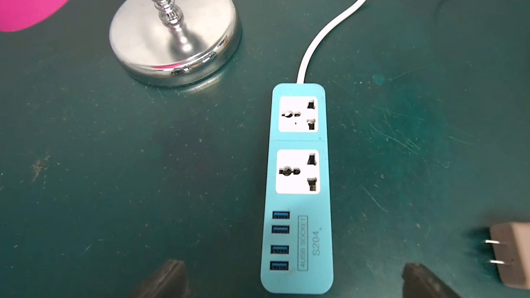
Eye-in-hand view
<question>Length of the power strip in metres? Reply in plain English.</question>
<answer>The length of the power strip is about 0.152 m.</answer>
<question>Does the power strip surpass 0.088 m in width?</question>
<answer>no</answer>
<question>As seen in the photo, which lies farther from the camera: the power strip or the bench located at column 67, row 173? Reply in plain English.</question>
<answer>Measured from the camera, the farther of the power strip and the bench is the bench.</answer>
